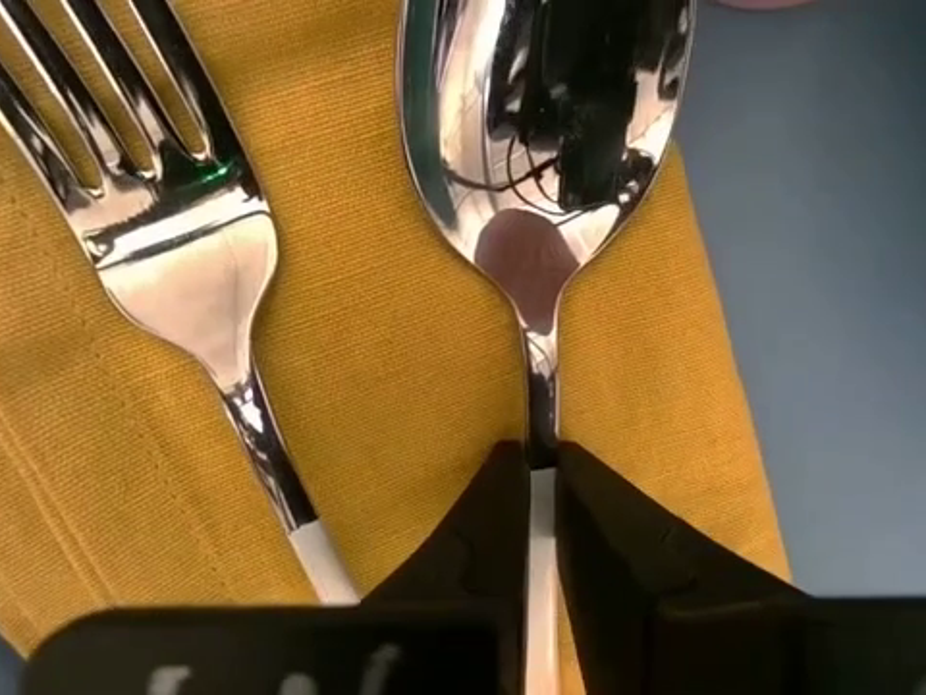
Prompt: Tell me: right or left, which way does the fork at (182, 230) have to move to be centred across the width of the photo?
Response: right

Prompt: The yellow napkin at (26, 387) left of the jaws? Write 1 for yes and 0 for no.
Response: 1

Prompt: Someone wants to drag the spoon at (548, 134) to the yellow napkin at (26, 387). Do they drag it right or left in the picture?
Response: left

